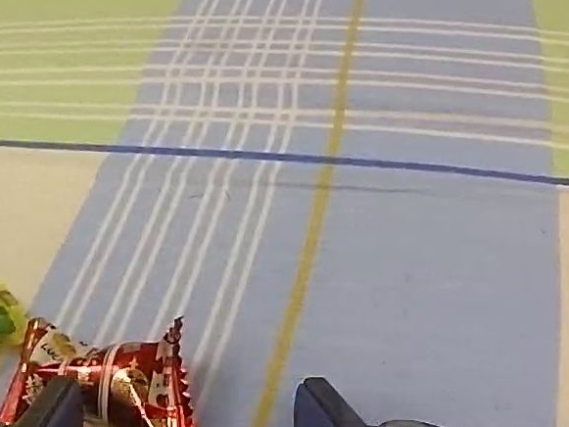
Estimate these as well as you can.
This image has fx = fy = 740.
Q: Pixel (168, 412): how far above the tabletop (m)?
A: 0.016 metres.
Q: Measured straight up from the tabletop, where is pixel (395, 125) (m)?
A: 0.000 metres.
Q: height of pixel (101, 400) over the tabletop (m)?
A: 0.020 metres.
